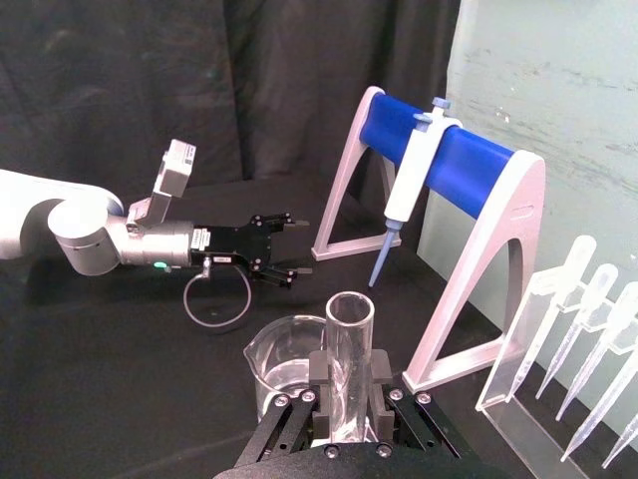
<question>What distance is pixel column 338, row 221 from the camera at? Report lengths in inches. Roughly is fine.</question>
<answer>About 31 in.</answer>
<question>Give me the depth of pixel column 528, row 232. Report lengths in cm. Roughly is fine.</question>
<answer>I'd estimate 37 cm.</answer>
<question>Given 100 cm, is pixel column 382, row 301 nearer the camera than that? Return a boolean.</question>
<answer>True</answer>
